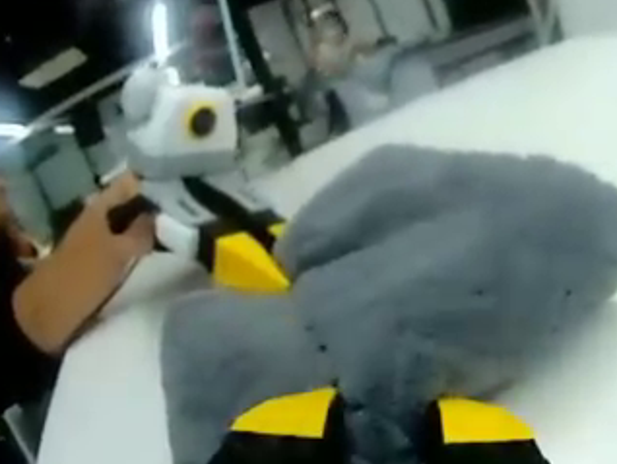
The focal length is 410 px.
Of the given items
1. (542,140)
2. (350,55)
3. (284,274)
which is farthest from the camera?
(350,55)

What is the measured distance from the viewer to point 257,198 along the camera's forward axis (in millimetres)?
298

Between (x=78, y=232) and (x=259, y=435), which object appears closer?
(x=259, y=435)

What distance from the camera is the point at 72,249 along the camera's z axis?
0.354 metres

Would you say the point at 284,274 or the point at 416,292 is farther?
the point at 284,274

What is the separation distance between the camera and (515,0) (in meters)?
2.625

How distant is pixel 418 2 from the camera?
387.4 centimetres

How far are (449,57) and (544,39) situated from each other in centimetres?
79.7

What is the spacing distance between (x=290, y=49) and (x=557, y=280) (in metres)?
5.932

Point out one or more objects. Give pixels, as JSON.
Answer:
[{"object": "towel", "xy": [462, 241]}]

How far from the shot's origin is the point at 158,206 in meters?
0.265

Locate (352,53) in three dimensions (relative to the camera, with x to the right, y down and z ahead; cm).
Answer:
(30.1, -133.8, 287.6)

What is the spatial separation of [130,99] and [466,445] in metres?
0.291

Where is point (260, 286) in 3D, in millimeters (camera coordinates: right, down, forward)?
(-26, 29, 222)

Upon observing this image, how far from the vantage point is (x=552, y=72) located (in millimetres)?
554

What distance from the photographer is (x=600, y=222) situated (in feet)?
0.379

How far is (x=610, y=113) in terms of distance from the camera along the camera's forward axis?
31.9 centimetres
